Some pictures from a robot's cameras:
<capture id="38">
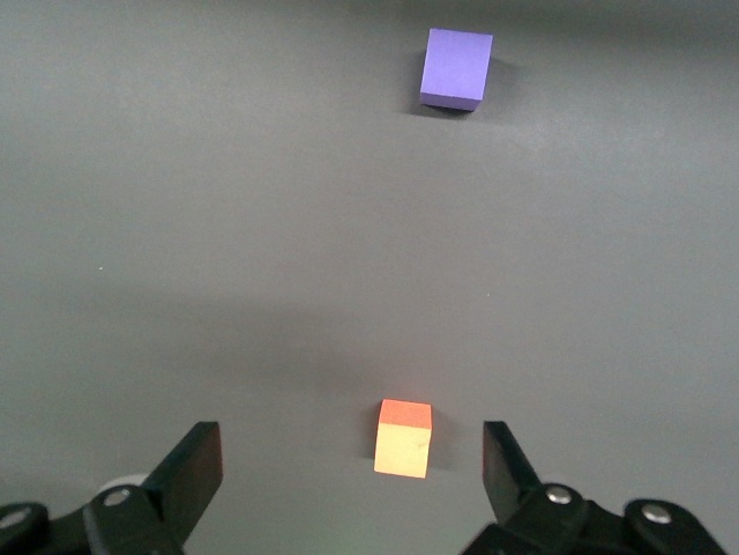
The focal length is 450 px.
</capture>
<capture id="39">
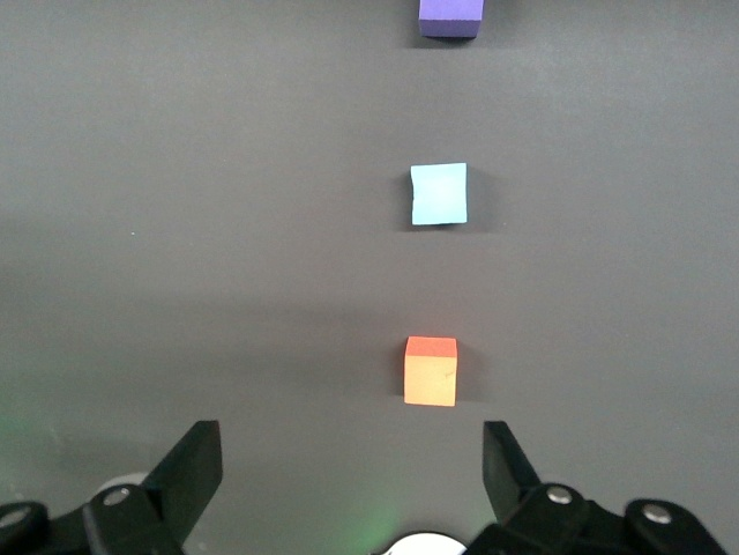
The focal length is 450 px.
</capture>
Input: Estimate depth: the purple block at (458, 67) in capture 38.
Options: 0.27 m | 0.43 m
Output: 0.43 m
